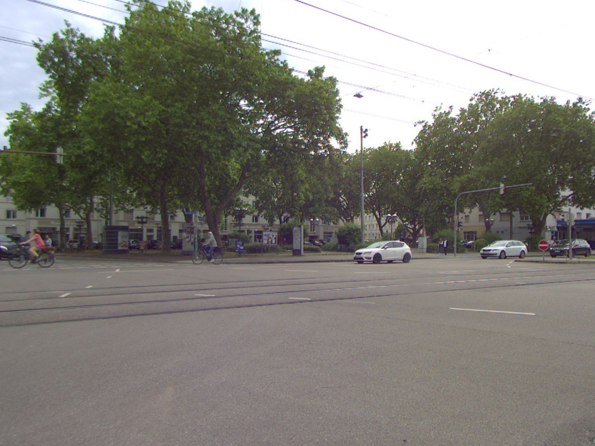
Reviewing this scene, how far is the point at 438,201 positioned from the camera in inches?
2441

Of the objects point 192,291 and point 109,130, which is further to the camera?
point 109,130

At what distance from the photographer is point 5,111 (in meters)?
43.3

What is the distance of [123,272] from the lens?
1514cm

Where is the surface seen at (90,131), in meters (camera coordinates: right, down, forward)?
(-13.19, -5.63, 26.70)

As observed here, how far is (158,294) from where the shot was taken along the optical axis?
9.30m

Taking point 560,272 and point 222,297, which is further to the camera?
point 560,272

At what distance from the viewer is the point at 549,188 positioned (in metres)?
56.3

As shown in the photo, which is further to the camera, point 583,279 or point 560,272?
point 560,272

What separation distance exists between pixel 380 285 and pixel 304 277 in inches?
120

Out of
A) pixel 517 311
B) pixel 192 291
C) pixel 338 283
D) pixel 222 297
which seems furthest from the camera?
pixel 338 283

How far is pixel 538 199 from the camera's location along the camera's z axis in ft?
156

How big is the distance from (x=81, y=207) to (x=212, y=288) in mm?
56654

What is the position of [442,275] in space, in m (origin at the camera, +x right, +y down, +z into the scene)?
(4.84, 1.68, 13.60)

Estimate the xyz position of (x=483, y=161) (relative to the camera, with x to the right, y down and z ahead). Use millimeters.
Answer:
(23467, -7458, 51522)

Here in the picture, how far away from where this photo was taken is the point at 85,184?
139 feet

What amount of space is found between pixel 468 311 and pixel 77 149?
1362 inches

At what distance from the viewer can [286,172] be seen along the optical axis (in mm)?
38773

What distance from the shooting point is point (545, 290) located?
1003 centimetres

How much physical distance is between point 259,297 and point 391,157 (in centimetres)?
6955

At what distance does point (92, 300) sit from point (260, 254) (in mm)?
22369

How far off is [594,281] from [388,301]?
25.7ft

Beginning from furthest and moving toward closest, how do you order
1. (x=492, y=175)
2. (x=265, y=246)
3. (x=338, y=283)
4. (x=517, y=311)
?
(x=492, y=175), (x=265, y=246), (x=338, y=283), (x=517, y=311)
